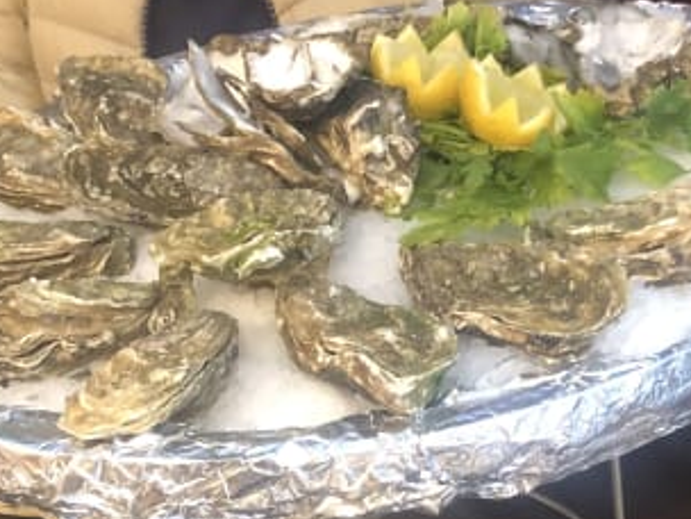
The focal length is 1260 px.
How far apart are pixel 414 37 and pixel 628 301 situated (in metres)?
0.32

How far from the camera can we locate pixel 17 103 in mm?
1582

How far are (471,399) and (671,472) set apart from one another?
0.50 meters

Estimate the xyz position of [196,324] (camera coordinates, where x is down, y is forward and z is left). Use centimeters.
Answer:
(4, 74, 9)

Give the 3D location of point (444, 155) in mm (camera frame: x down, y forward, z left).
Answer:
(-77, 931, -73)

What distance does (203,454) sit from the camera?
2.22 feet

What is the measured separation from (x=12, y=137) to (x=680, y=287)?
497 millimetres

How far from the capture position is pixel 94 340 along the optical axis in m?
0.75

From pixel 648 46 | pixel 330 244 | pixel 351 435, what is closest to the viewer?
pixel 351 435

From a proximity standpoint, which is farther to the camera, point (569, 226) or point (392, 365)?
point (569, 226)

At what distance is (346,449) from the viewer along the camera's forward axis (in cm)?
67

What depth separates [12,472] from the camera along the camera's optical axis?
0.70 meters

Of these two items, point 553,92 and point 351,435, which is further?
point 553,92

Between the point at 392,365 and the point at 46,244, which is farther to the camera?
the point at 46,244

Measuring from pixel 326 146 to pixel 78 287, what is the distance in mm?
220

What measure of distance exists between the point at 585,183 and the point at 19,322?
0.39 m

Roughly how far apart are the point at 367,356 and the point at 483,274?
12 centimetres

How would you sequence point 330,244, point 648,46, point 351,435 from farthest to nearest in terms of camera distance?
point 648,46, point 330,244, point 351,435

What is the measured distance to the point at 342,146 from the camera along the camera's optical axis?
2.93 feet

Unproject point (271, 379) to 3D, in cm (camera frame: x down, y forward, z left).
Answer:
(7, 74, 4)

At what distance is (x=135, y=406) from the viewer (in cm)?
69

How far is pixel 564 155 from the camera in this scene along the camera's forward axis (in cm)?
88

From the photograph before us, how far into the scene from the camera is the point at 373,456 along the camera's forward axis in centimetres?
67
